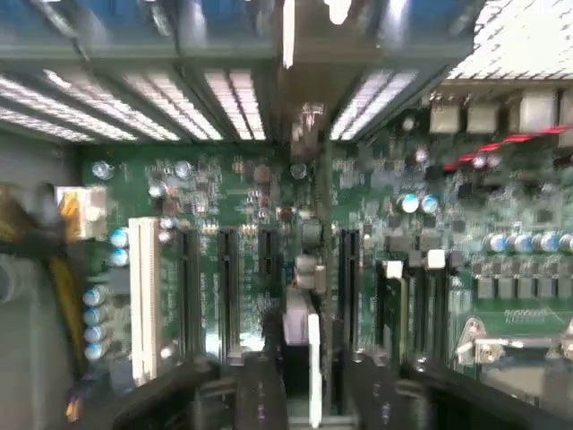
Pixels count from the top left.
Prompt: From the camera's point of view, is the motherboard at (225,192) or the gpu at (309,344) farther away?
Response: the motherboard

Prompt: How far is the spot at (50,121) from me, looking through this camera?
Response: ~130 mm

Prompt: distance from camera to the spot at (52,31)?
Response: ~70 mm

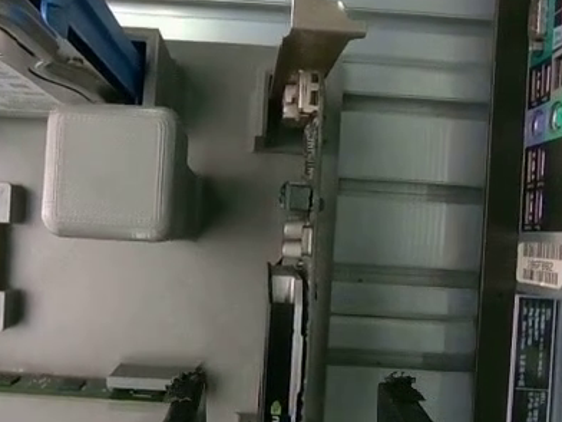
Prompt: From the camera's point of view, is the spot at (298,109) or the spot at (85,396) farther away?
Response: the spot at (85,396)

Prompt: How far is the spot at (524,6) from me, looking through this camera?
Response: ~255 mm

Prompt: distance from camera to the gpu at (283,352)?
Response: ~182 mm

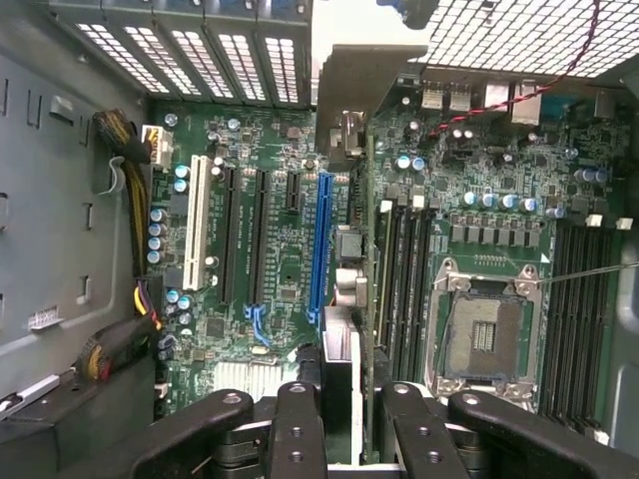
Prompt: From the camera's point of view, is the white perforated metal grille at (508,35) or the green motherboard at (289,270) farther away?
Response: the green motherboard

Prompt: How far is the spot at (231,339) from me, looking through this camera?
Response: ~265 mm

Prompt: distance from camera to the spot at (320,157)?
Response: ~263 mm

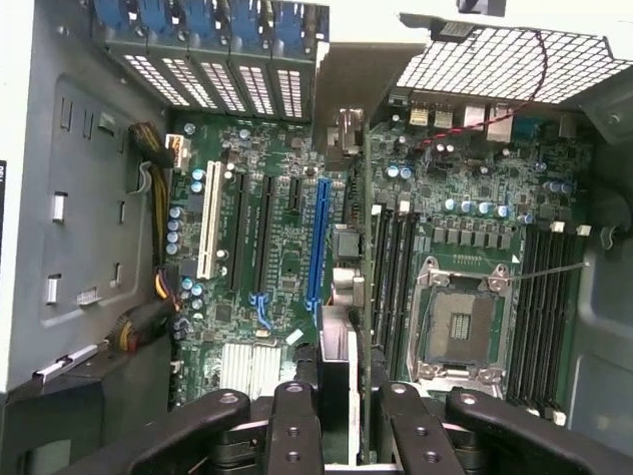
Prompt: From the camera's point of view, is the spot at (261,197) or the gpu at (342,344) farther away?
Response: the spot at (261,197)

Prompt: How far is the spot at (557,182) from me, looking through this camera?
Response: ~300 mm

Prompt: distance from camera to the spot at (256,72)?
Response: ~212 mm

